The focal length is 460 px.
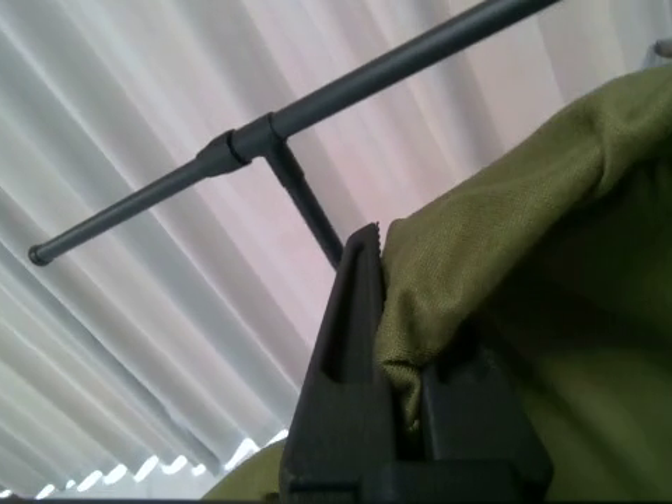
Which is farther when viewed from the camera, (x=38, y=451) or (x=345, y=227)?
(x=38, y=451)

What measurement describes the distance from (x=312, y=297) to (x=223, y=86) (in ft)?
2.20

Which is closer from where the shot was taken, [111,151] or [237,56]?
[237,56]

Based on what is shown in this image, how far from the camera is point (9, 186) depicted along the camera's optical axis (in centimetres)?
124.2

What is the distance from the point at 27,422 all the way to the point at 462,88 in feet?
6.93

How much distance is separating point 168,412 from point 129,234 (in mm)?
759

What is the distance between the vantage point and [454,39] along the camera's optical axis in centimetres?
33.3

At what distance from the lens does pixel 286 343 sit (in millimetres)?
1501

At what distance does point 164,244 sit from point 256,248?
263 mm

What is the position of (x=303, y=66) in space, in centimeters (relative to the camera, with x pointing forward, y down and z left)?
(95.6, -39.2, 6.8)

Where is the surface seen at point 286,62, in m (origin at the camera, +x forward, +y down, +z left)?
(0.959, -0.402, 0.103)

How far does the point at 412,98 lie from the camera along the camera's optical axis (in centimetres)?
99.1

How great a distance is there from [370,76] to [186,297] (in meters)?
1.18

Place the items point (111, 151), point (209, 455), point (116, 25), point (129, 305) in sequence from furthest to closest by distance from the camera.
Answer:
point (209, 455) > point (129, 305) > point (111, 151) > point (116, 25)

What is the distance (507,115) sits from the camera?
3.218 ft

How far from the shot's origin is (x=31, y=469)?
6.937 ft

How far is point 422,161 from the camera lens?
3.550 feet

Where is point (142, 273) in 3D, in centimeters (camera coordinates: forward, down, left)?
(136.5, 6.5, 57.7)

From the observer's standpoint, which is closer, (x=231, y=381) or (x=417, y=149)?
(x=417, y=149)

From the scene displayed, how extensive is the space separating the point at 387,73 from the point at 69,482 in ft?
8.37

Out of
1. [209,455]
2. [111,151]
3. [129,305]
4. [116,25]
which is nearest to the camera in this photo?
[116,25]

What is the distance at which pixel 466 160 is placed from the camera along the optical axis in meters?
1.04

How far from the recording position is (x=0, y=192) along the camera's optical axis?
4.123ft
